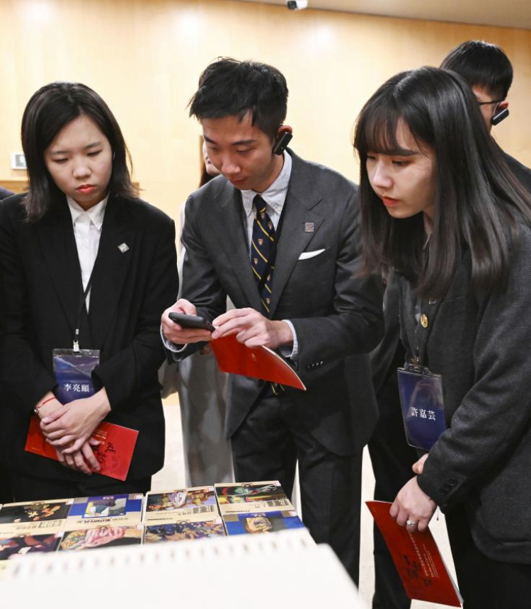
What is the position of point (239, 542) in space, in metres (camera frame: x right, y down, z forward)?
(-0.02, 0.15, 0.39)

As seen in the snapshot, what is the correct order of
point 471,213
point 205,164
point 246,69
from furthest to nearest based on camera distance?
point 205,164 → point 246,69 → point 471,213

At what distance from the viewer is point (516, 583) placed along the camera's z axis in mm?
1164

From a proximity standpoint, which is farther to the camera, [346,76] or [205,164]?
[346,76]

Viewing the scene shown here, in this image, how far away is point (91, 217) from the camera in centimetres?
181

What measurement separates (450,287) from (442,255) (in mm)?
69

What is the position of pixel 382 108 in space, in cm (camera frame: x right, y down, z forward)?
(22, -37, 119)

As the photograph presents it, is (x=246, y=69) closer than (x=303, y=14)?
Yes

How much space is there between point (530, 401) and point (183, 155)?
443cm

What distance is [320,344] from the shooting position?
63.2 inches

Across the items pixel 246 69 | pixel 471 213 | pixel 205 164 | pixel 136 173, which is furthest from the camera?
pixel 136 173

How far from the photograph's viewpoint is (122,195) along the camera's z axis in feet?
6.00

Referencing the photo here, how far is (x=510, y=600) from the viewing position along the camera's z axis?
3.85 ft

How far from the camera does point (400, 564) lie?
1.36 metres

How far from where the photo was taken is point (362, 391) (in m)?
1.81

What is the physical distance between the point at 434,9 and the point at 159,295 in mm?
4691

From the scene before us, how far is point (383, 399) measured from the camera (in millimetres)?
2164

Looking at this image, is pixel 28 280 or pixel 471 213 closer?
pixel 471 213

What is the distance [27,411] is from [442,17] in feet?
17.1

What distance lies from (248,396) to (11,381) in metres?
0.65

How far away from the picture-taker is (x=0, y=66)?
4.72 meters

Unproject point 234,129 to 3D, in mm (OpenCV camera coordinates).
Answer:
(-78, -443, 1609)

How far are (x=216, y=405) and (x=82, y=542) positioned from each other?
1295 millimetres
